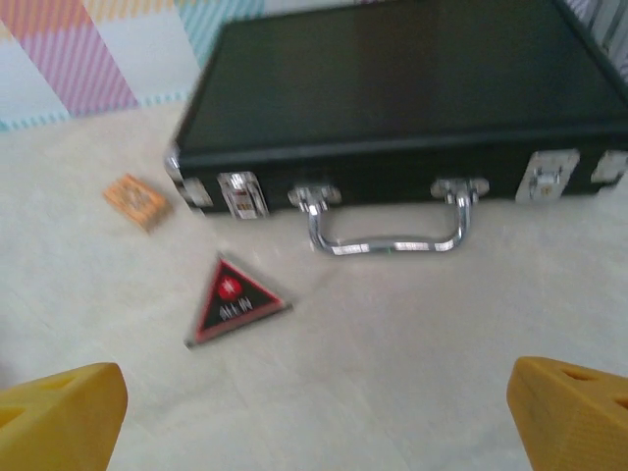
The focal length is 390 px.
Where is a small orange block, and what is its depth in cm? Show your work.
Location: (135, 200)
Opposite edges: (125, 217), (150, 184)
Span in the image = √((150 - 125)² + (217 - 184)²) = 41 px
Actual span ≈ 3.4 cm
Depth = focal length × actual span / span in the image = 390 × 3.4 / 41 = 32.3 cm
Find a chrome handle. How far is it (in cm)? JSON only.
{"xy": [385, 246], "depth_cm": 25.4}
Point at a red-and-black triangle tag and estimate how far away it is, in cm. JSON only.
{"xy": [234, 298], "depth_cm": 24.9}
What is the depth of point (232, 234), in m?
0.293
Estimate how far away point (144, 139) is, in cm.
38.5
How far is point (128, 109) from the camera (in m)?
0.425
